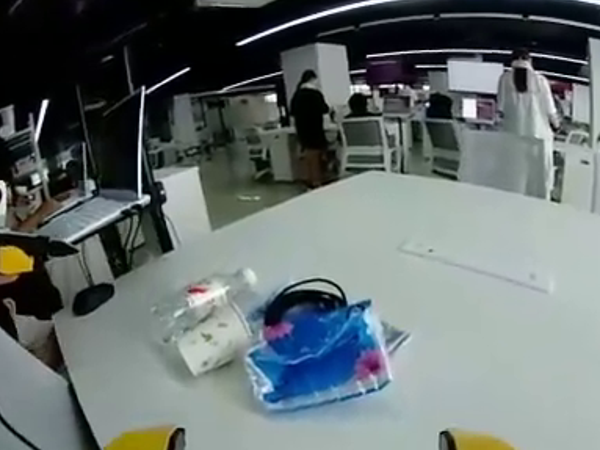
Prompt: How big is the depth gap between the point at column 306, row 55 and the flat pale strip at column 480, row 264 (centimeters)? Return JSON.
Response: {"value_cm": 483.0}

Prompt: How big is the depth gap between the point at column 278, row 174 and the blue crinkly bag at column 318, row 350 (centimeters)? Return JSON.
Response: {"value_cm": 428.2}

Prompt: How big is the depth gap between the point at column 195, row 242 and the point at column 157, row 400 (centimeters)? Return JSON.
Response: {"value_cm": 47.5}

